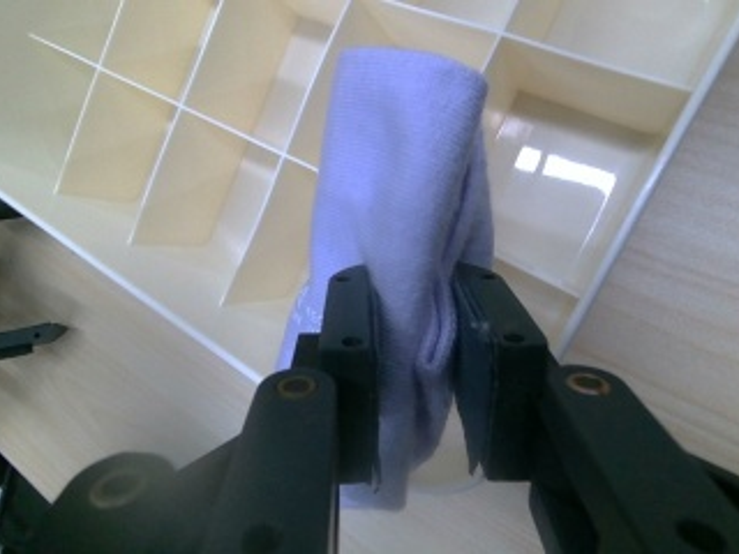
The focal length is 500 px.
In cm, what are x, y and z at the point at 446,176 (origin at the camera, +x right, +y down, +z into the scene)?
(1.3, -1.7, 8.5)

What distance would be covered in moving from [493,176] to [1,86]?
0.24 meters

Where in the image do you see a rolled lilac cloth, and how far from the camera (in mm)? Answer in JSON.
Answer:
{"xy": [402, 220], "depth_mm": 88}

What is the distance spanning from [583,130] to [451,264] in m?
0.13

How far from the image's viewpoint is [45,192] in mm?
234

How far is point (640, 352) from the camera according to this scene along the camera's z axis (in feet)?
0.61

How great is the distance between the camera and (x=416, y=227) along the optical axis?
88 mm

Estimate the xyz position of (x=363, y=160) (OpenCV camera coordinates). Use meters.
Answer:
(-0.001, -0.022, 0.093)

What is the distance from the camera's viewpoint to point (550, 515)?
6.9 cm

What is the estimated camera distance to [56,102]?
263 mm

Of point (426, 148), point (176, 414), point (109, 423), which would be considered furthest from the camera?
point (109, 423)

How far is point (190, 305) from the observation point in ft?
0.61

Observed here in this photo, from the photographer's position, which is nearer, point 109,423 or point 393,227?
point 393,227

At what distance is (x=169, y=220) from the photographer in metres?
0.23

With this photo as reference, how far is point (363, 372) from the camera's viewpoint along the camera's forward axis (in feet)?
0.24

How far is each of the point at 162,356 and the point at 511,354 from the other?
9.61 inches

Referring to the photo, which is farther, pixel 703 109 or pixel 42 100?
pixel 42 100
